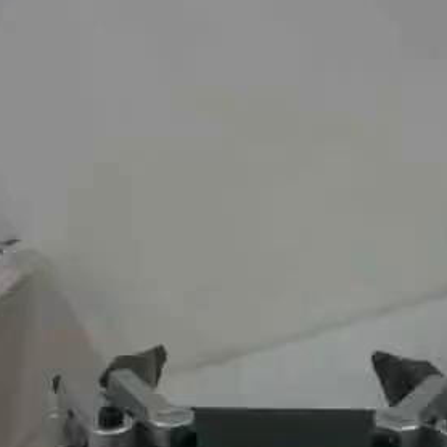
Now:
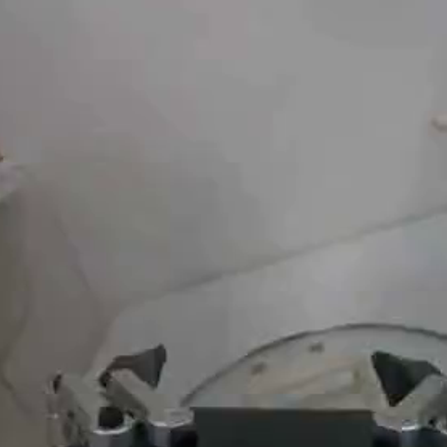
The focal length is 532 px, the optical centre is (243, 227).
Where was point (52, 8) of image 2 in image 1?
[69, 97]
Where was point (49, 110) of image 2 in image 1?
[63, 193]
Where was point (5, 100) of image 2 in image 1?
[21, 183]
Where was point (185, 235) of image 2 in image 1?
[196, 315]
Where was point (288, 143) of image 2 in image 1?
[299, 225]
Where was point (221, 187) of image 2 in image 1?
[232, 267]
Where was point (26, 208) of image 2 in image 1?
[37, 287]
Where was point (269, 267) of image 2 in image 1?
[280, 348]
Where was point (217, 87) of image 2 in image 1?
[229, 171]
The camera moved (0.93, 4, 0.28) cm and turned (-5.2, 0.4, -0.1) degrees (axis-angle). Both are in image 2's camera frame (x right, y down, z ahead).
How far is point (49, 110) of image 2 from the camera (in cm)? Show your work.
Match in image 1: (63, 193)
Lens distortion: small
With the camera's turn undone = (63, 193) rotated by (5.2, -0.4, 0.1) degrees = (57, 144)
Parallax in y = 144 - 110 = 34 px
Pixels from centre = 144 - 227 = -83 px
Depth = (focal length * move down - pixels from centre * move ahead) / parallax = (532 * 4 - (-83) * 0.28) / 34 = (2128 - (-23.24)) / 34 = 2151.24 / 34 = 63.3 cm
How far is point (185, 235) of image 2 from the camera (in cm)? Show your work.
Match in image 1: (196, 315)
Lens distortion: small
With the camera's turn undone = (196, 315) rotated by (5.2, -0.4, 0.1) degrees = (193, 266)
Parallax in y = 266 - 235 = 31 px
Pixels from centre = 266 - 227 = 39 px
Depth = (focal length * move down - pixels from centre * move ahead) / parallax = (532 * 4 - 39 * 0.28) / 31 = (2128 - 10.92) / 31 = 2117.08 / 31 = 68.3 cm
